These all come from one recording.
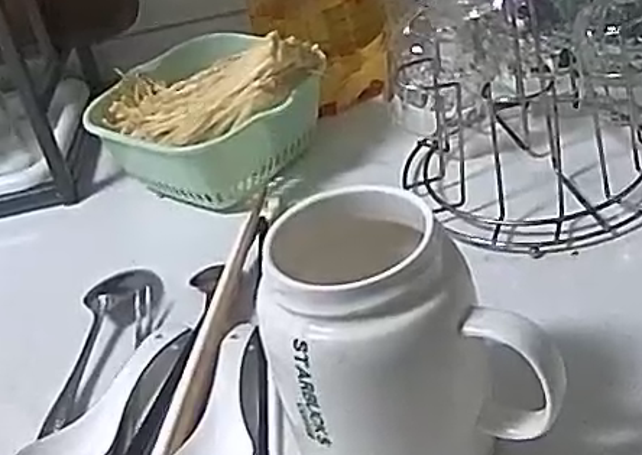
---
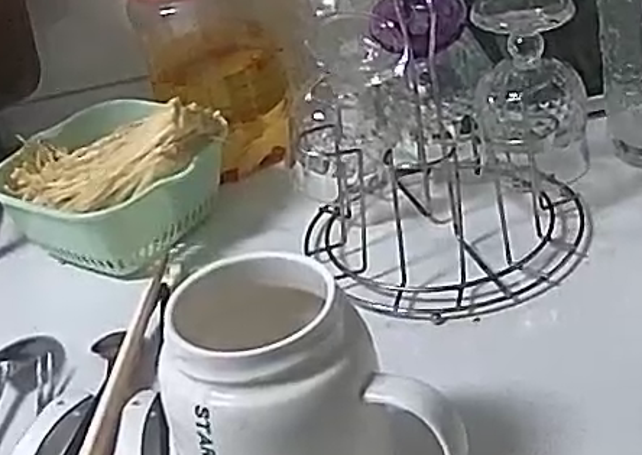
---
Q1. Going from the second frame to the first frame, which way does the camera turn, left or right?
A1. left

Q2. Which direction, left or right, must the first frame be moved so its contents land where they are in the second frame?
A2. left

